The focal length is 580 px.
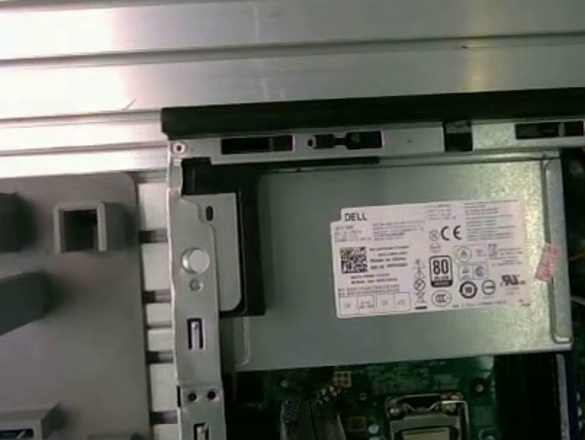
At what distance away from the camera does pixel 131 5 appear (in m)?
0.38

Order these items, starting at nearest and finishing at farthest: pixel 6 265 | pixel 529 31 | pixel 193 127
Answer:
pixel 193 127
pixel 6 265
pixel 529 31

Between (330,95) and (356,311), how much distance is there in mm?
198

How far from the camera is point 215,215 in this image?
210 millimetres

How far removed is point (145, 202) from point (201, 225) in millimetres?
180

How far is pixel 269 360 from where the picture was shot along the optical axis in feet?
0.73

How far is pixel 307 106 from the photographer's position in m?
0.21

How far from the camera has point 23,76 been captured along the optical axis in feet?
1.23

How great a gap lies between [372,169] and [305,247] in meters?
0.04

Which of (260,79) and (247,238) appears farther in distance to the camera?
(260,79)

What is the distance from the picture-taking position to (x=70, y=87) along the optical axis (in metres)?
0.38

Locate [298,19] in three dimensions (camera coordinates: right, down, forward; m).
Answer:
(0.004, -0.135, 0.383)

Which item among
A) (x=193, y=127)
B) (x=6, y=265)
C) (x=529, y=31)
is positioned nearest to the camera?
(x=193, y=127)

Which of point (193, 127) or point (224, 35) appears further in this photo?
point (224, 35)

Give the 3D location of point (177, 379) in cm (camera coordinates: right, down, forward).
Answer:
(-4.2, 5.8, 20.9)

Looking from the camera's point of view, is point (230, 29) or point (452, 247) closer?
point (452, 247)

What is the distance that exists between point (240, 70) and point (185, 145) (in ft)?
0.60

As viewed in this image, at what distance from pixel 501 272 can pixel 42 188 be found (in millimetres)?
286

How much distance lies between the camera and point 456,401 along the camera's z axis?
36.9 centimetres

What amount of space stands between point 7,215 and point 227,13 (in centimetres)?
19.3

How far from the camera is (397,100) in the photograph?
21.4 cm

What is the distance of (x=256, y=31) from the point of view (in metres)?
0.38

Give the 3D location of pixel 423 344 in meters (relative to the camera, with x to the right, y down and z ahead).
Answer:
(0.051, 0.049, 0.228)
